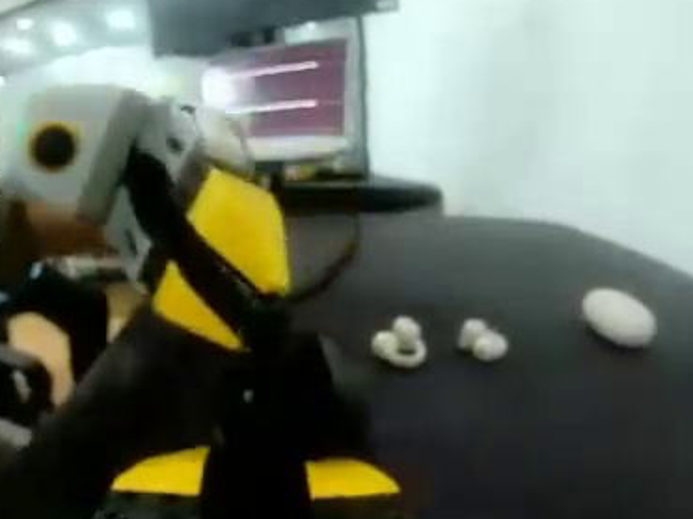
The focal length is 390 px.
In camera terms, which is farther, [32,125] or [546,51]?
[546,51]

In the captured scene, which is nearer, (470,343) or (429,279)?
(470,343)

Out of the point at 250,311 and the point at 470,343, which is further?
the point at 470,343

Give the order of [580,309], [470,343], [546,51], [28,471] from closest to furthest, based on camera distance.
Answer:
[28,471], [470,343], [580,309], [546,51]

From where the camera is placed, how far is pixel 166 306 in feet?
0.445

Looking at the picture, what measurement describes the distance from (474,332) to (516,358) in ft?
0.106

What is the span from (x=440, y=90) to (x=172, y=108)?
128.3cm

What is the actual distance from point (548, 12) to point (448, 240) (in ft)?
2.043

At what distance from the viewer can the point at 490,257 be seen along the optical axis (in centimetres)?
44.6

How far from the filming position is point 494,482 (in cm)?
12.2

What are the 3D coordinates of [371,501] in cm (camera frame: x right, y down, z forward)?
(0.9, 5.6, 8.1)

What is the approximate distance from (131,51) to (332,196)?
6.795 ft

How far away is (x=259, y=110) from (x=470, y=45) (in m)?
0.683

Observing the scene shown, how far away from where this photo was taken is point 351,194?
4.166ft

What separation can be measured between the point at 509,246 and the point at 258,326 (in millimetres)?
470

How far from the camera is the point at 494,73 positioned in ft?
3.068

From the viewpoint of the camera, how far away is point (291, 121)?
758mm

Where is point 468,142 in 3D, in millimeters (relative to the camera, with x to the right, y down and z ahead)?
(387, -354, 1145)

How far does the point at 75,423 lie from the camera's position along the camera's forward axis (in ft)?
0.432

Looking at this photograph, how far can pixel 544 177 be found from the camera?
827 millimetres

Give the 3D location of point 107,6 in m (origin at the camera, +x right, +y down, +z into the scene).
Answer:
(-1.564, -1.860, 2.002)

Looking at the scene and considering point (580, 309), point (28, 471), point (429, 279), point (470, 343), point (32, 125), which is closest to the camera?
point (28, 471)

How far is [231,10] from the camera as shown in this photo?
719 millimetres
